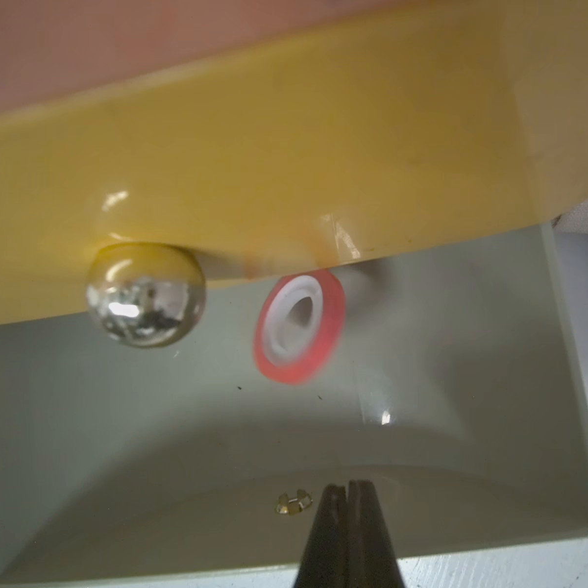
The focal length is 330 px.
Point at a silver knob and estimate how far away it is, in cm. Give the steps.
Pixel: (144, 295)
Edge pixels: (145, 243), (145, 347)
Size in the image = 347 - 243 = 104 px
Physical size: about 2.0 cm
Distance = focal length * physical size / size in the image = 330 * 2.0 / 104 = 6.3 cm
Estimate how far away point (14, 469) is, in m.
0.134
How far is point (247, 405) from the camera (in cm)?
18.3
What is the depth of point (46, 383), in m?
0.146
